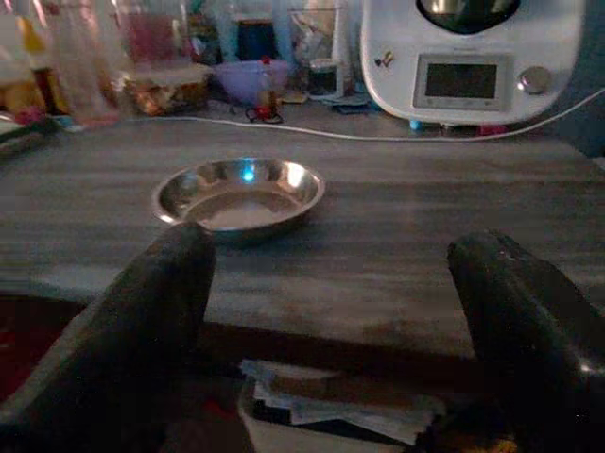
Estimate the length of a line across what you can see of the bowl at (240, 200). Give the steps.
Actual size: about 13.0 cm
Edge pixels: (154, 212), (323, 189)
Size in pixels = sqrt((323 - 154)^2 + (212 - 189)^2) = 171 px
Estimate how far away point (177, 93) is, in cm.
62.8
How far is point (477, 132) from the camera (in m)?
0.513
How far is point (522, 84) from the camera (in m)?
0.491
